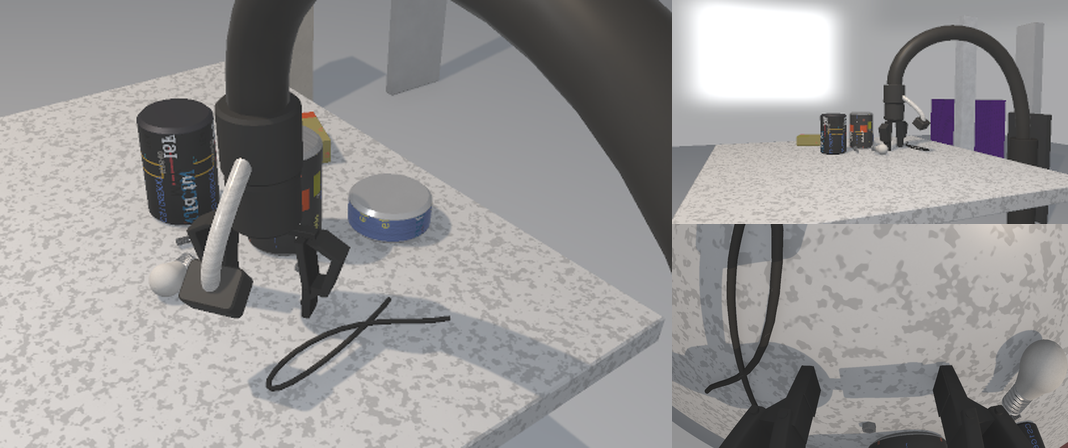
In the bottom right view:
<question>Is the nut at pixel (869, 425) set back farther from the camera than the bulb at pixel (1036, 375)?</question>
<answer>yes</answer>
<question>Estimate depth: the surface at (1001, 435). A rough figure will do.</question>
<answer>7 cm</answer>
<question>From the camera, how far is the surface at (902, 256)? A rough figure will do.</question>
<answer>7 cm</answer>
